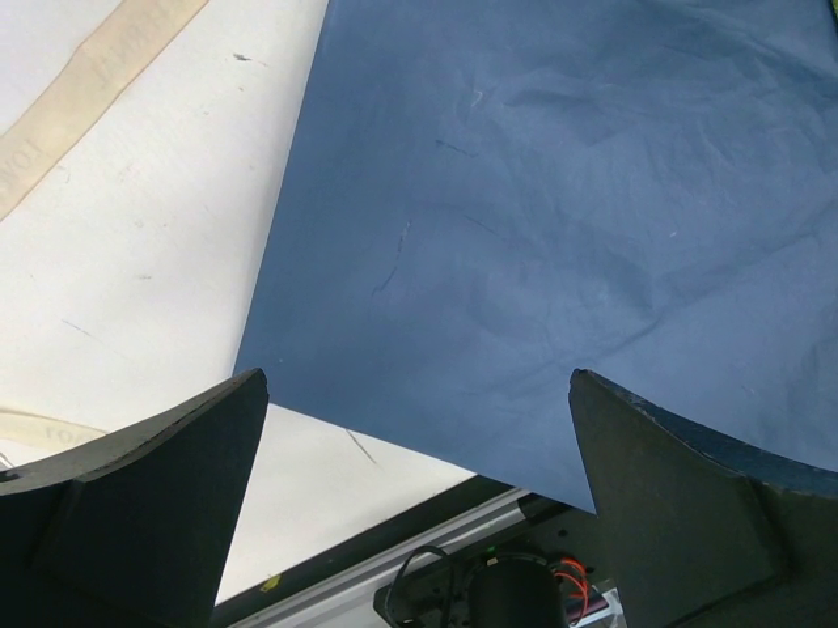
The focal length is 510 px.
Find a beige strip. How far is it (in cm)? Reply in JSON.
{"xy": [140, 26], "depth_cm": 22.8}
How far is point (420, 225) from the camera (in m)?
0.260
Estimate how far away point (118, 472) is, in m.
0.076
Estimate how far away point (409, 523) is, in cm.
34.0
